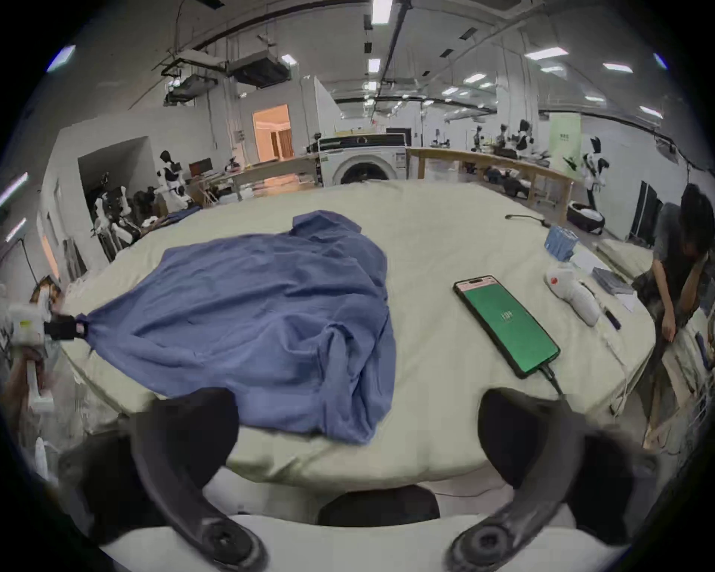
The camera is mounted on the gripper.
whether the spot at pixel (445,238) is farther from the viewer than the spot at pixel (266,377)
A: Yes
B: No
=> A
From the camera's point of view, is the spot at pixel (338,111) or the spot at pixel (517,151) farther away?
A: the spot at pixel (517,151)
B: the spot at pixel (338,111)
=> B
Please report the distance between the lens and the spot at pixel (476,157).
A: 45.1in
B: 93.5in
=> A
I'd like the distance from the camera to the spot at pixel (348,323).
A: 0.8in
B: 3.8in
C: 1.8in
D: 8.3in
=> D
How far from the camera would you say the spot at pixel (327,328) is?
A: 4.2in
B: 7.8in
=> B
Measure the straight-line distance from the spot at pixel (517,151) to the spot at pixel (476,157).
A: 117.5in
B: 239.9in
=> A
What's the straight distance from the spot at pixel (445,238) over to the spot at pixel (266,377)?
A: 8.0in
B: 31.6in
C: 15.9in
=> C
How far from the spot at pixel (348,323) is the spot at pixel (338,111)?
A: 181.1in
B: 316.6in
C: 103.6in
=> B
